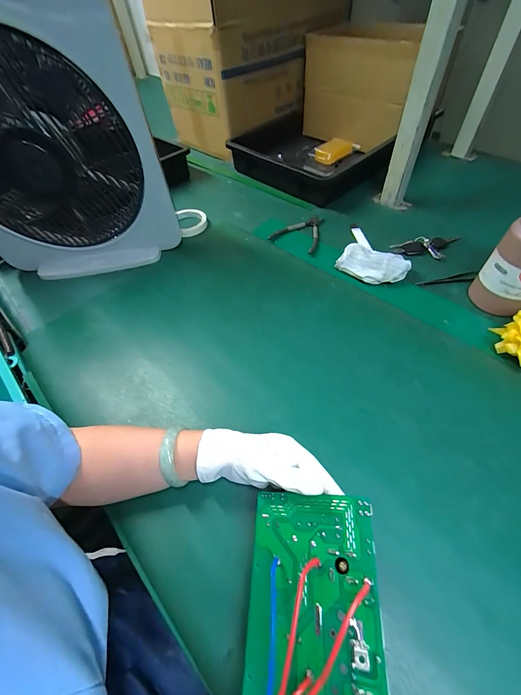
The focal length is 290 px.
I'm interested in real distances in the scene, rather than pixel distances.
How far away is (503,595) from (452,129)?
41.37 inches

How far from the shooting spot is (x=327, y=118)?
94.0 centimetres

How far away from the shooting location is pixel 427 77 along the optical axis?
1.730ft

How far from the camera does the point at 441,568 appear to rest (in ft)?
0.988

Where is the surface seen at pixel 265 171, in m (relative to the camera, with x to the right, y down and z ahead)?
(0.013, -0.469, 0.777)

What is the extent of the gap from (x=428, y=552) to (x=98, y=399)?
18.32 inches

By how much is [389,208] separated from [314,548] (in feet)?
2.430

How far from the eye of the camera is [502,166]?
0.779 meters

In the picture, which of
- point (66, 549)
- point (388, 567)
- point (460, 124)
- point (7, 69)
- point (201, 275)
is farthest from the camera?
point (460, 124)

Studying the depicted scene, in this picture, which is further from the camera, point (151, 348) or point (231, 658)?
point (151, 348)

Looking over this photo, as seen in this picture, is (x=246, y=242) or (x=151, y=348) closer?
(x=151, y=348)

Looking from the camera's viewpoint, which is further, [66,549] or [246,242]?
[246,242]

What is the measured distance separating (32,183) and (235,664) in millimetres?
707

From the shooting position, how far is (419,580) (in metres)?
0.299

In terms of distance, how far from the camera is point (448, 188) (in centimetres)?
74.7

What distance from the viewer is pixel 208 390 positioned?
1.492 feet

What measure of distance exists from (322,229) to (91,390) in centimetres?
59.3

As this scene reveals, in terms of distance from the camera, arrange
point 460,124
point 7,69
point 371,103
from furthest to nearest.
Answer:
1. point 371,103
2. point 460,124
3. point 7,69

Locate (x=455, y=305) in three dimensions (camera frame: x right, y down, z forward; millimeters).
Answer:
(346, -75, 517)

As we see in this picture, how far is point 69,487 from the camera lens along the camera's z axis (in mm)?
321

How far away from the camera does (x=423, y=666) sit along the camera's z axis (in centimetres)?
26.3

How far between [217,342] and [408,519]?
0.373m

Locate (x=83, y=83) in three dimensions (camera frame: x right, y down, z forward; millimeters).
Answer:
(-244, -364, 402)
